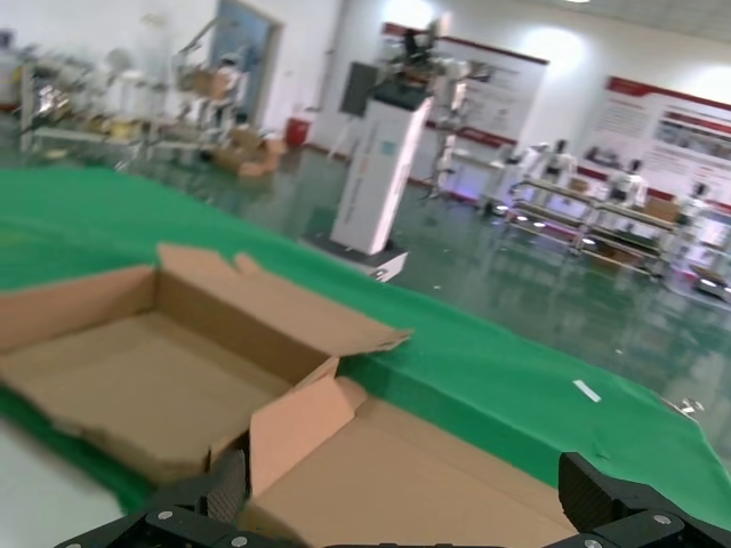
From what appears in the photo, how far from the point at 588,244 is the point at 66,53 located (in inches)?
231.63

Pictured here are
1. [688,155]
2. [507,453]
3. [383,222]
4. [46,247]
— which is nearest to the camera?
[507,453]

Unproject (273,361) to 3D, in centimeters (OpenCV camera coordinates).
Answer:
(-9.8, 8.8, 46.7)

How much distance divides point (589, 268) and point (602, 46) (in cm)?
276.6

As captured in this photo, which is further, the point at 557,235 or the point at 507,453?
the point at 557,235

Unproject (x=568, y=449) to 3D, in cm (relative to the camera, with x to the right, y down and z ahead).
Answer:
(21.0, 18.1, 46.5)

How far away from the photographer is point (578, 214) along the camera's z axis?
5583mm

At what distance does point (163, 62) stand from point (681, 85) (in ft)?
19.58

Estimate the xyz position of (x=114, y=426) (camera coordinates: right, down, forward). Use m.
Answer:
(-0.196, 0.116, 0.343)

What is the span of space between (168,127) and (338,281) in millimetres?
5028

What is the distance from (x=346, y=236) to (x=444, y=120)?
90.8 cm

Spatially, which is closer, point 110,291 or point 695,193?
point 110,291

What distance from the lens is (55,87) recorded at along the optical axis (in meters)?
3.96

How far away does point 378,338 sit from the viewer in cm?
56.5

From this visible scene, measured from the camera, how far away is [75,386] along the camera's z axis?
1.210 feet

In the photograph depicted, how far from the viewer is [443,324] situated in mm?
698

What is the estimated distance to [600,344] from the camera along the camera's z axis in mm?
3107

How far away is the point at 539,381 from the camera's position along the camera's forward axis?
0.61 m

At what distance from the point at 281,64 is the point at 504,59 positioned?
9.554 feet

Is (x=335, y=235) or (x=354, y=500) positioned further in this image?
(x=335, y=235)

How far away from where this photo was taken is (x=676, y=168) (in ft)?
17.95

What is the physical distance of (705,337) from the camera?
389.9 centimetres

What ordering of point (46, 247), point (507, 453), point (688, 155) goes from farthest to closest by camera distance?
point (688, 155) > point (46, 247) > point (507, 453)
